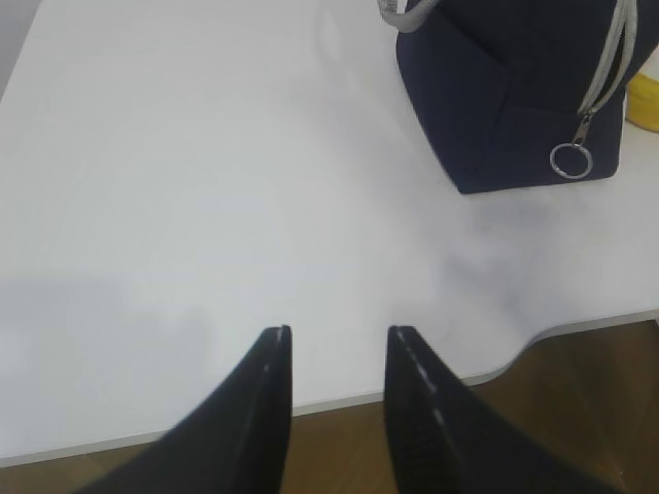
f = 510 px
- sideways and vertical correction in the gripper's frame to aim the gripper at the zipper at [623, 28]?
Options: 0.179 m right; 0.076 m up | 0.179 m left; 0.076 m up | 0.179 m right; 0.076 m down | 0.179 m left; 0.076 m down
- 0.179 m right; 0.076 m up
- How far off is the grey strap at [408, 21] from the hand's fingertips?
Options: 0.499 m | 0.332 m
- 0.332 m
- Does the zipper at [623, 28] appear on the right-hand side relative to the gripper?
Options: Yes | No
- Yes
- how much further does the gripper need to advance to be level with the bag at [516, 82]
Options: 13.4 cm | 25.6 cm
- 25.6 cm
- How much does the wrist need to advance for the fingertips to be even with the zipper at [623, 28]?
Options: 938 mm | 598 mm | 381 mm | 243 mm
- 243 mm
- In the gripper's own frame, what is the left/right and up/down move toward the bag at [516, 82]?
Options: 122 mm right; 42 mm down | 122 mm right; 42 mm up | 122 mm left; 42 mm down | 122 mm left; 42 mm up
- 122 mm right; 42 mm up
